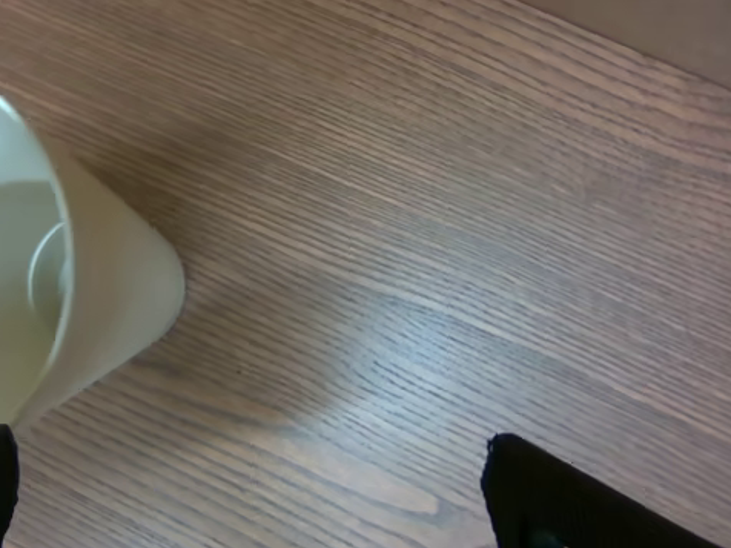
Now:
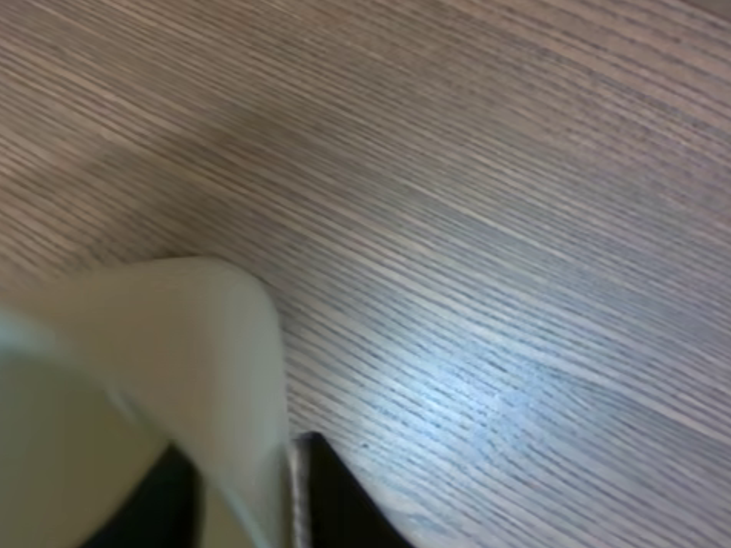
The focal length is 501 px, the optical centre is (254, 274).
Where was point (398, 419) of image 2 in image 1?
[266, 348]
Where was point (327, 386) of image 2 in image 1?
[205, 324]
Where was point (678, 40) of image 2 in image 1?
[479, 19]
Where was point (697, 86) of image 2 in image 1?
[496, 57]
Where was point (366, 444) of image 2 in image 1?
[239, 370]
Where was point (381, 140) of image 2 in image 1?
[242, 113]
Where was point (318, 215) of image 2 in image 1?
[191, 180]
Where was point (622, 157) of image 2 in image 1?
[440, 117]
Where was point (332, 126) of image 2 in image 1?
[200, 104]
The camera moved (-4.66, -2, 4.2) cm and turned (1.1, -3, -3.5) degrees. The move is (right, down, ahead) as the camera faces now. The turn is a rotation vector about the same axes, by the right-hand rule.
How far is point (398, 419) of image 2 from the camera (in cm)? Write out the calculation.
Same point in image 1: (266, 348)
Lens distortion: small
Corrected for the turn = (266, 348) rotated by (-1.1, 3, 3.5) degrees = (287, 359)
Shift in x = 287 - 398 = -111 px
Pixels from centre = 287 - 254 = 33 px
Depth = (focal length * move right - pixels from centre * move ahead) / shift = (501 * (-4.66) - 33 * 4.2) / (-111) = (-2334.66 - 138.6) / (-111) = -2473.26 / (-111) = 22.3 cm
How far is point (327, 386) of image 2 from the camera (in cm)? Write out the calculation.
Same point in image 1: (205, 324)
Lens distortion: small
Corrected for the turn = (205, 324) rotated by (-1.1, 3, 3.5) degrees = (228, 331)
Shift in x = 228 - 327 = -99 px
Pixels from centre = 228 - 254 = -26 px
Depth = (focal length * move right - pixels from centre * move ahead) / shift = (501 * (-4.66) - (-26) * 4.2) / (-99) = (-2334.66 - (-109.2)) / (-99) = -2225.46 / (-99) = 22.5 cm
